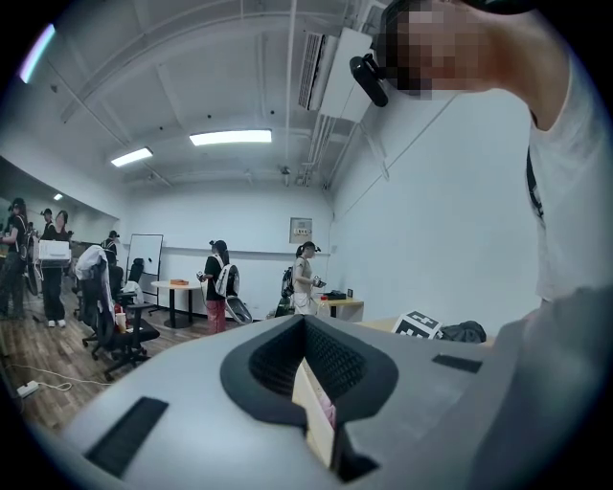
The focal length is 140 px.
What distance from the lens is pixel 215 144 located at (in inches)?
86.87

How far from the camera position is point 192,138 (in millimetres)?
1496

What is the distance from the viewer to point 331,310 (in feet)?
6.253

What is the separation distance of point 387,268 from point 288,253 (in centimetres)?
202.5

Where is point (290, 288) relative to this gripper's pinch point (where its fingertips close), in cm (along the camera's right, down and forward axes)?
(-21.3, 55.0, 183.7)

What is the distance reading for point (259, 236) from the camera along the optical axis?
9.729 ft

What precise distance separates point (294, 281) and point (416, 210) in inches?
63.11

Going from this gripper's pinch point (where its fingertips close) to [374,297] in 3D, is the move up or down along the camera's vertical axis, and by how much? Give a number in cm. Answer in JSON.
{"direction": "down", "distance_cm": 53.8}

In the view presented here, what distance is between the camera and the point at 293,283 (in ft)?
6.313

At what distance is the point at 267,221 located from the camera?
9.955 ft

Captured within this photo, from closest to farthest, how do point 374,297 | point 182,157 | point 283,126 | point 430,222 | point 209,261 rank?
1. point 430,222
2. point 374,297
3. point 209,261
4. point 283,126
5. point 182,157

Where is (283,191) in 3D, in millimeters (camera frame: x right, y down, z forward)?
(-492, -1222, 3184)

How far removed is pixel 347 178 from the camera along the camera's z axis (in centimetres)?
243.3

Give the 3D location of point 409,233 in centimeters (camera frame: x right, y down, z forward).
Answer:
(88.4, -10.3, 107.7)

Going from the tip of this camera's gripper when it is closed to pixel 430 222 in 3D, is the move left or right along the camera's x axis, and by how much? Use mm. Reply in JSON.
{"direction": "right", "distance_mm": 908}

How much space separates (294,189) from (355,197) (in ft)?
5.360

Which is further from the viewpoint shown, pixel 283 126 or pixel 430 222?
pixel 283 126

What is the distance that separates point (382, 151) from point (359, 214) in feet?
2.894

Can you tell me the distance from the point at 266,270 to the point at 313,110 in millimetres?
3014

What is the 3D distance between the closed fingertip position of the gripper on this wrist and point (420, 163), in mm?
1420

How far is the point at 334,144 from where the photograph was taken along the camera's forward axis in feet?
7.442

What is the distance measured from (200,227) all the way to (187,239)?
0.432m

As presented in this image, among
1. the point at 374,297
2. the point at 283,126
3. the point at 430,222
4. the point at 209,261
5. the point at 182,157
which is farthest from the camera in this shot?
the point at 182,157

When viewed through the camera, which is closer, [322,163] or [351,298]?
[351,298]

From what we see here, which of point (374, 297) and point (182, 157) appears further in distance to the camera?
point (182, 157)

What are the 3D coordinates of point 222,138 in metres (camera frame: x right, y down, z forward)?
(-1.170, -1.515, 1.608)

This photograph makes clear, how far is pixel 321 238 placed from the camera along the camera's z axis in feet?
10.151
